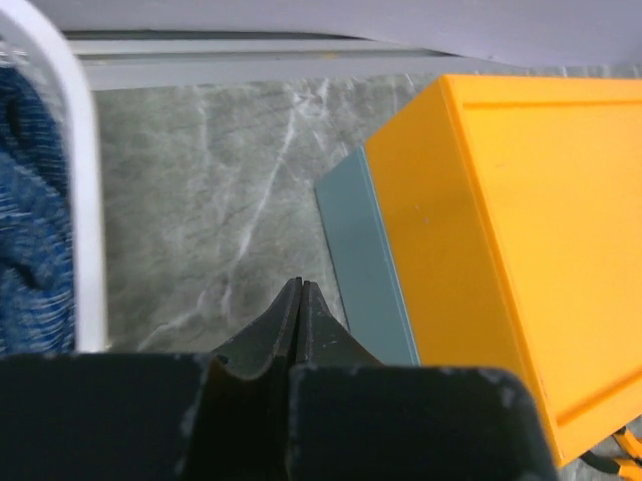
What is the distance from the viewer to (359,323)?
268mm

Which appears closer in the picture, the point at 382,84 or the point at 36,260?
the point at 36,260

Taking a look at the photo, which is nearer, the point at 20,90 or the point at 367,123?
the point at 20,90

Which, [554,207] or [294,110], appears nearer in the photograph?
[554,207]

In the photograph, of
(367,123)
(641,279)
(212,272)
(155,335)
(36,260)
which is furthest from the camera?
(367,123)

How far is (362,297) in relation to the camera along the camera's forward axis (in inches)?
10.18

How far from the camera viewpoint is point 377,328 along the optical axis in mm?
248

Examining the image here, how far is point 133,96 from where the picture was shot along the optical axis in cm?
25.6

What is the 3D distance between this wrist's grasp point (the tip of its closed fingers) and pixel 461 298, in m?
0.08

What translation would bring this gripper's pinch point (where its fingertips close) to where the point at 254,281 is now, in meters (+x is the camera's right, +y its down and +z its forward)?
(-0.038, 0.008, 0.115)

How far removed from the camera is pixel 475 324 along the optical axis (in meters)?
0.17

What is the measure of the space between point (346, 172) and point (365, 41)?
7.49 inches

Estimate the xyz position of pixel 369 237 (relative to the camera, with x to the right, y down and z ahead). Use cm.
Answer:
(3.0, -0.3, 23.8)

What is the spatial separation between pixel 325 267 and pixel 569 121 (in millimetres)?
171

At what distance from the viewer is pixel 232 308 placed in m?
0.26

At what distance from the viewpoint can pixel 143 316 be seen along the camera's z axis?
0.23 metres

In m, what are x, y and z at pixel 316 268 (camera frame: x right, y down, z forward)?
(-0.002, 0.018, 0.285)

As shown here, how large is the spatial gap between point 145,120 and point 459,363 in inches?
9.39

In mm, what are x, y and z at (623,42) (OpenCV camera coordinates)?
(374, -247, 480)

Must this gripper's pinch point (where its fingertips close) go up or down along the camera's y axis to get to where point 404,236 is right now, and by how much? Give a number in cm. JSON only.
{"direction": "up", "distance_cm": 2.1}

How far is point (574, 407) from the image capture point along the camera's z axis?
15.7cm

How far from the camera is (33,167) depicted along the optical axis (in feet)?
0.58

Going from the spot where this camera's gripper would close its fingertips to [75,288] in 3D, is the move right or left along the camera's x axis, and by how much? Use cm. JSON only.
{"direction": "left", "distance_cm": 8.9}

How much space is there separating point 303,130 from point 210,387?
0.930 feet

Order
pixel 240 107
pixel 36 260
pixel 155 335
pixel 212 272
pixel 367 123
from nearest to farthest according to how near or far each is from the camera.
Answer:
pixel 36 260 → pixel 155 335 → pixel 212 272 → pixel 240 107 → pixel 367 123

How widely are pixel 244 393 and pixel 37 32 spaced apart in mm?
188
